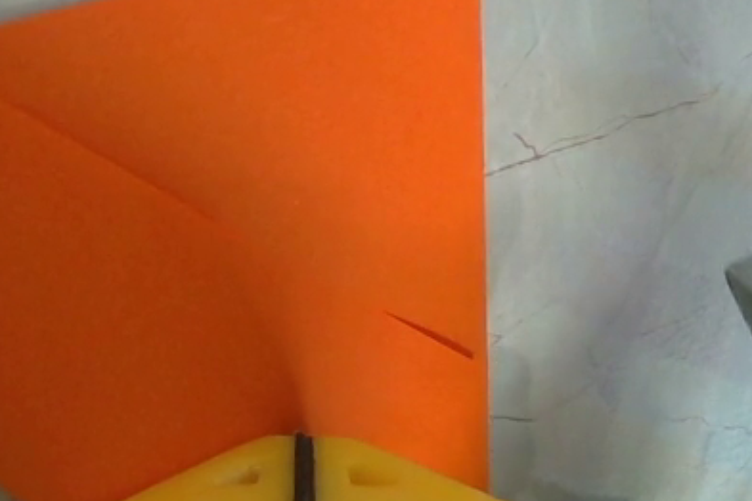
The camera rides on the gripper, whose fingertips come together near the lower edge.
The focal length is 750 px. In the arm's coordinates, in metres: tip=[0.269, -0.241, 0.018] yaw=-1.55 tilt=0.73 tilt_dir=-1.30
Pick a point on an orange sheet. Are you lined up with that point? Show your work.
Orange sheet: at (291, 106)
Spot straight below the gripper: (295, 472)
Gap right in the image: about -0.002 m
Gap up in the image: about 0.047 m
Image right, in the arm's axes = (cos(yaw), sin(yaw)) = (cos(-1.55), sin(-1.55)) = (0.021, -1.000)
Image up, in the arm's axes = (-sin(yaw), cos(yaw)) = (1.000, 0.021)
Move = gap right * image right + gap up * image up = -0.002 * (0.021, -1.000) + 0.047 * (1.000, 0.021) = (0.047, 0.003) m
New position = tip + move = (0.269, -0.241) + (0.047, 0.003) = (0.316, -0.238) m
Distance to move = sqrt(0.047^2 + 0.003^2) = 0.047 m
Lined up (within 0.02 m)? 0.047 >= 0.02, so no
